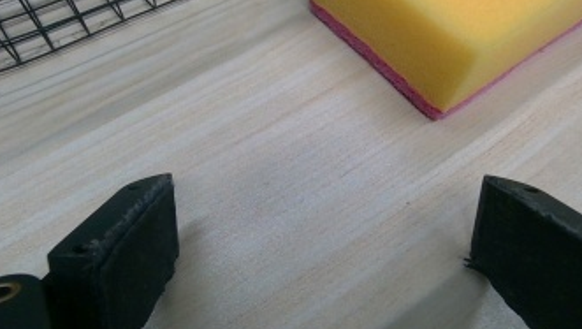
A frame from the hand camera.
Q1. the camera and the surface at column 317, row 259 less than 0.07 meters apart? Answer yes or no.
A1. no

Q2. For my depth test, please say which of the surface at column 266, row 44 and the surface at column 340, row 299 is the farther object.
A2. the surface at column 266, row 44

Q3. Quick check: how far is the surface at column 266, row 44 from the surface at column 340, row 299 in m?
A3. 0.093 meters

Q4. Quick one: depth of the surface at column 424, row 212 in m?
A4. 0.110 meters

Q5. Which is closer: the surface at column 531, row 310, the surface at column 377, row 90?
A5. the surface at column 531, row 310

